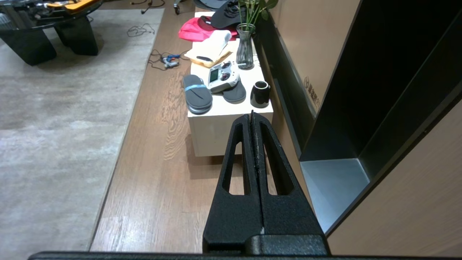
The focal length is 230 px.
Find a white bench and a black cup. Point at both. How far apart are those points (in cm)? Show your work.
White bench: at (216, 134), depth ≈ 111.1 cm
Black cup: at (261, 94), depth ≈ 101.9 cm
Difference across the image ≈ 26.6 cm
Depth difference = 111.1 − 101.9 = 9.2 cm
Straight-line distance = √(difference across the image² + depth difference²) = √(26.6² + 9.2²) = 28.1 cm
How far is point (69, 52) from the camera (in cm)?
214.8
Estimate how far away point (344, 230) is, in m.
0.639
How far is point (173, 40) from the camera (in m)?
2.308
